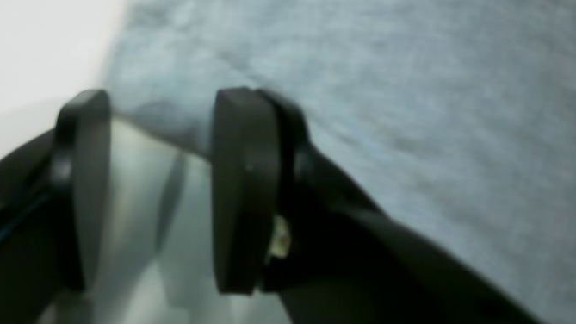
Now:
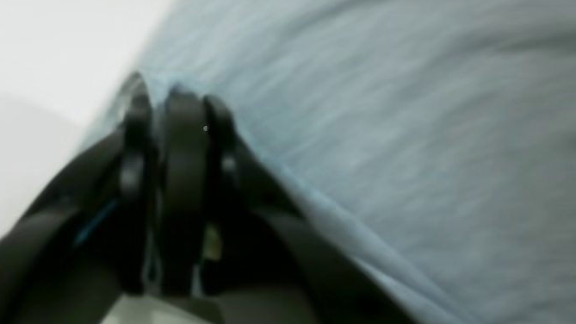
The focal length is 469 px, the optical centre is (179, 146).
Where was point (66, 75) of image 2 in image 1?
out of view
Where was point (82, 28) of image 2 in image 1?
out of view
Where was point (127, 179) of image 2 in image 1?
on the gripper
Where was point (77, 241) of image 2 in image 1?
on the gripper
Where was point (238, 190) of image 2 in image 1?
on the gripper
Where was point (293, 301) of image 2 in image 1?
on the gripper
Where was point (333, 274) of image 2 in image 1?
on the gripper
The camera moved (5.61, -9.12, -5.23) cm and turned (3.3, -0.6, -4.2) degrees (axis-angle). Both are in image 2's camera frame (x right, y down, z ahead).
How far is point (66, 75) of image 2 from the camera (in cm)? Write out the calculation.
In image 1: out of view, so can't triangulate
Depth ≈ 18.5 cm
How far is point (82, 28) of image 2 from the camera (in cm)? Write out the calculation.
In image 1: out of view, so can't triangulate
Depth ≈ 18.7 cm
